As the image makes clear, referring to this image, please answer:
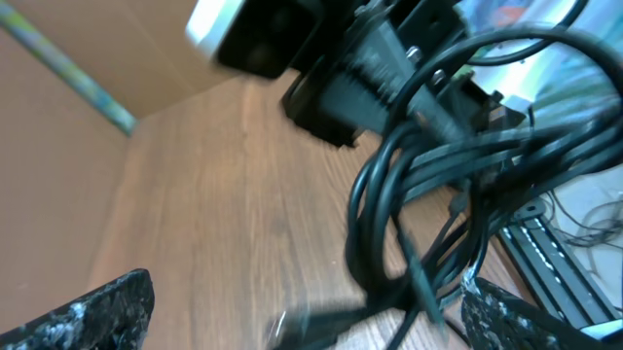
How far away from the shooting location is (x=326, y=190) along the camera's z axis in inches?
22.26

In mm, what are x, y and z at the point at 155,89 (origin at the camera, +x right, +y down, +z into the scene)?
(-443, -241, 886)

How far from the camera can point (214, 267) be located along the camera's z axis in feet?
1.81

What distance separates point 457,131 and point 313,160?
49.5cm

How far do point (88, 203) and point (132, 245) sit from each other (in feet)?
0.55

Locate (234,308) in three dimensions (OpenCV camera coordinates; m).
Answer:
(-0.124, 0.210, 0.497)

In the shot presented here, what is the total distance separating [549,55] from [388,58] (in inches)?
11.45

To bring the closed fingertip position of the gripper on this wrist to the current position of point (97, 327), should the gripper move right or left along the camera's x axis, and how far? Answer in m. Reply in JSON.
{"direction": "left", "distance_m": 0.047}

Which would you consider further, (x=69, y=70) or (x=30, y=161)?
(x=69, y=70)

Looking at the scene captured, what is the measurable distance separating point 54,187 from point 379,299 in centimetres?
77.4

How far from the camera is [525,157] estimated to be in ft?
0.35

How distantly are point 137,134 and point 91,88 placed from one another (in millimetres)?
158

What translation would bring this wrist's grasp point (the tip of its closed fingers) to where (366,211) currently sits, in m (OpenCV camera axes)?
(0.020, -0.021, 0.015)

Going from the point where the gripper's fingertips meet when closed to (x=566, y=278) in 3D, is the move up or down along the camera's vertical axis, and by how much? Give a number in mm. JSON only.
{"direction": "down", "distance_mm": 84}

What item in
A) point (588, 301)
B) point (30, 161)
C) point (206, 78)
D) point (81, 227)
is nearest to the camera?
point (588, 301)

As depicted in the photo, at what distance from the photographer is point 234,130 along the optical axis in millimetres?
757

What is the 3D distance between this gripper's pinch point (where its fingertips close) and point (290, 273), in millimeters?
421

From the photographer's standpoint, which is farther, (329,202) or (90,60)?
(90,60)

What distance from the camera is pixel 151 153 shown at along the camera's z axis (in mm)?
826

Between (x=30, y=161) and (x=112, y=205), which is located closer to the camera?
(x=30, y=161)

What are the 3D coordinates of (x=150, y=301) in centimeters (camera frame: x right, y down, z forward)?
(-4.8, 3.7, 9.2)

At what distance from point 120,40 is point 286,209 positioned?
0.61 m

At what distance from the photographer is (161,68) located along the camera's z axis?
33.12 inches

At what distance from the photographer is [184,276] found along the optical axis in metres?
0.56

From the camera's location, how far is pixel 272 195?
60.0cm

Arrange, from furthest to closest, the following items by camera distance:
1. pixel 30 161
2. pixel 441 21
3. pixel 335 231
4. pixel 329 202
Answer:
pixel 30 161 > pixel 329 202 > pixel 335 231 > pixel 441 21

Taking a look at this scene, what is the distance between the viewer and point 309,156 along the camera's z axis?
0.63 metres
